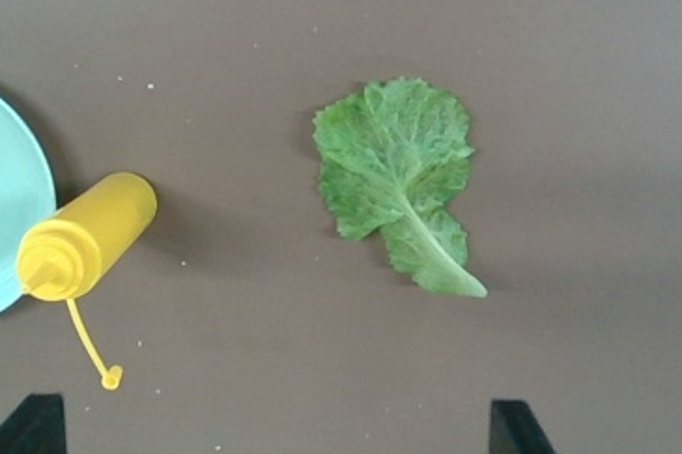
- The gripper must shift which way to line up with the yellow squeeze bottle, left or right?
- Left
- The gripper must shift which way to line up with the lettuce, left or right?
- Right
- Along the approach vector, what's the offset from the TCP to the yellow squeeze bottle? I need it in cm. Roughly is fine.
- 23 cm
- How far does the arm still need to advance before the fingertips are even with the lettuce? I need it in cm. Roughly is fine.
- 36 cm
